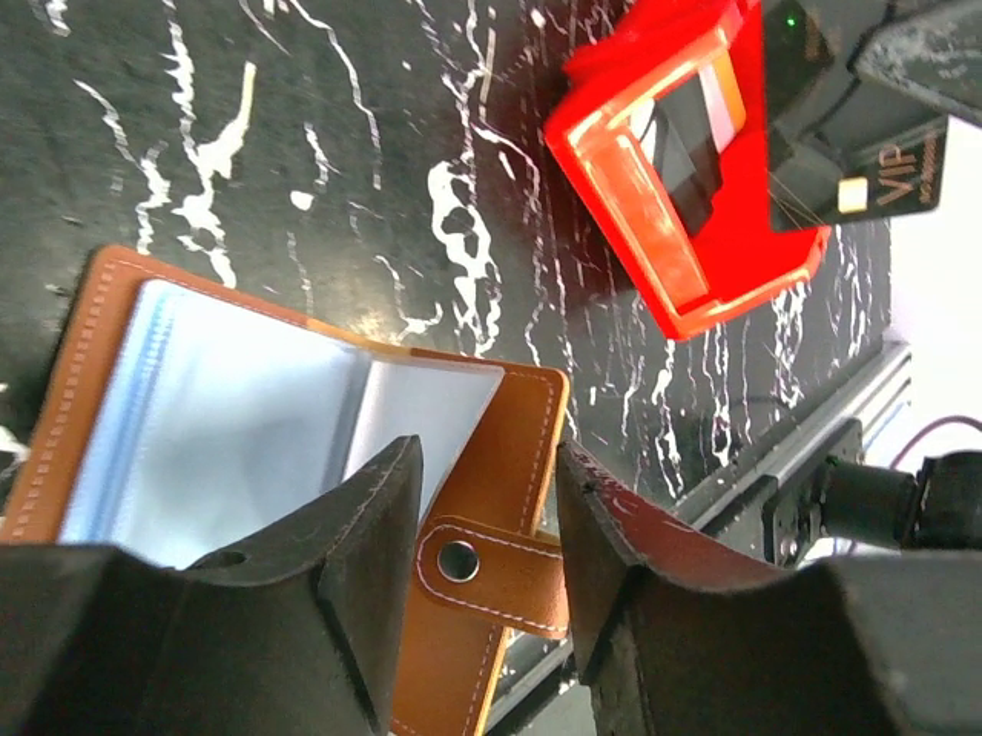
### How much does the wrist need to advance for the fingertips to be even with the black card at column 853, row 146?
11 cm

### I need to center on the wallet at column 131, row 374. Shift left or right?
Left

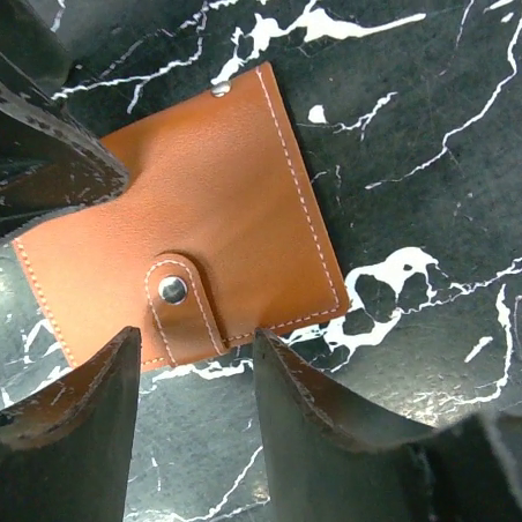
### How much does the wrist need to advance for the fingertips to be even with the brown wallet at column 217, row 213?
3 cm

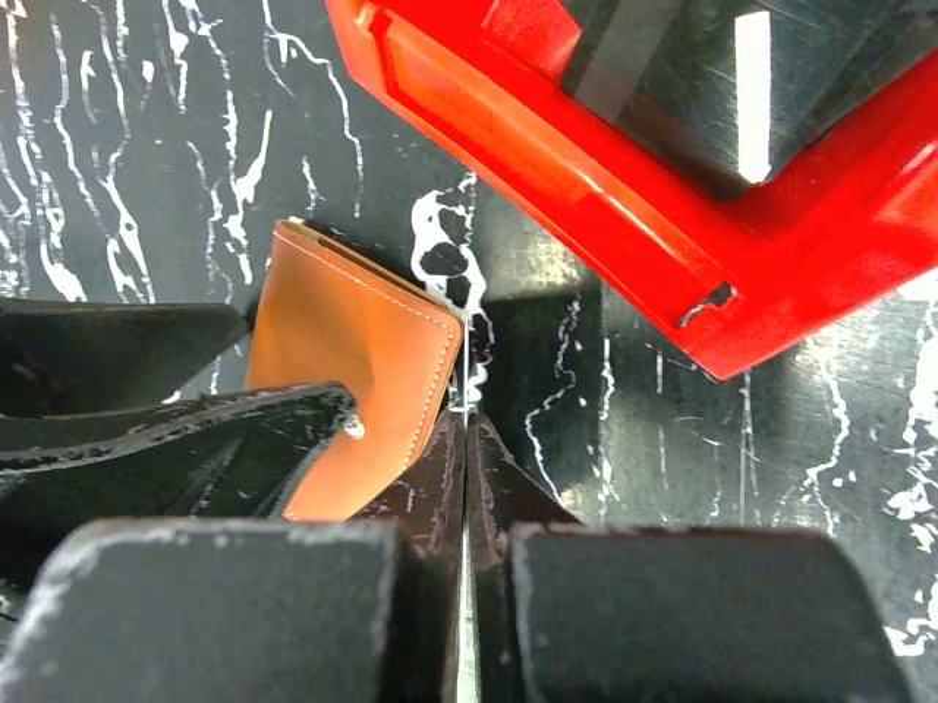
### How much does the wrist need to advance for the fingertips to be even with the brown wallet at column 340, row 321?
5 cm

